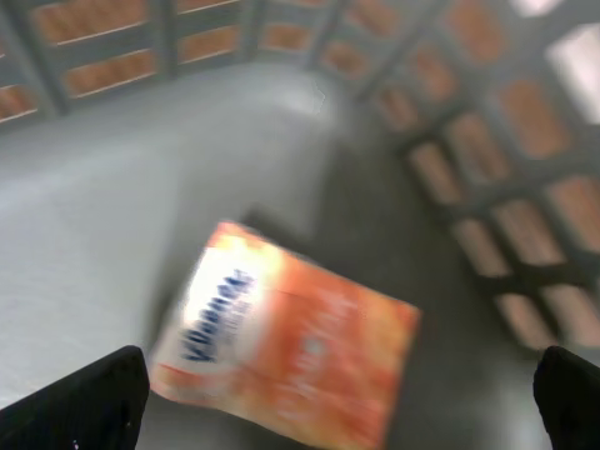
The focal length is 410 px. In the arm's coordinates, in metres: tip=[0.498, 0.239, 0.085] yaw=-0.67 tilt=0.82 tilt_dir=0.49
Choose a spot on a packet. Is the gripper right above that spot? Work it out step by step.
Packet: at (283, 345)
Going straight down, the gripper lands at: (293, 363)
Gap right in the image ≈ -0.004 m
Gap up in the image ≈ 0.005 m
Image right, in the arm's axes = (cos(yaw), sin(yaw)) = (cos(-0.67), sin(-0.67)) = (0.784, -0.621)
Image up, in the arm's axes = (-sin(yaw), cos(yaw)) = (0.621, 0.784)
Move = gap right * image right + gap up * image up = -0.004 * (0.784, -0.621) + 0.005 * (0.621, 0.784) = (0.000, 0.006) m
Goal = tip + move = (0.498, 0.239) + (0.000, 0.006) = (0.498, 0.245) m
Distance to move = sqrt(0.000^2 + 0.006^2) = 0.006 m
Lined up (within 0.02 m)? 0.006 < 0.02, so yes
